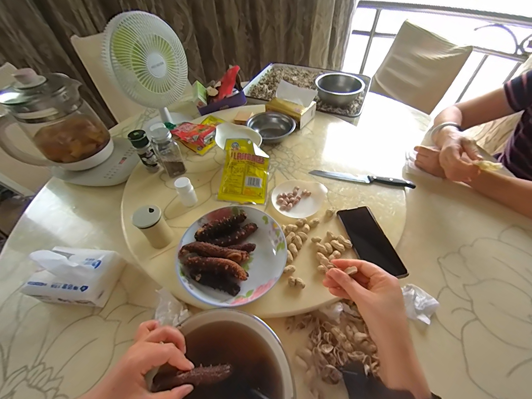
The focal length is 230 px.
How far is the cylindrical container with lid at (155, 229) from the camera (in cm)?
45.4
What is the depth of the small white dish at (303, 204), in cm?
53.6
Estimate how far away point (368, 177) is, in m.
0.564
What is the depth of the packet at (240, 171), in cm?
56.0
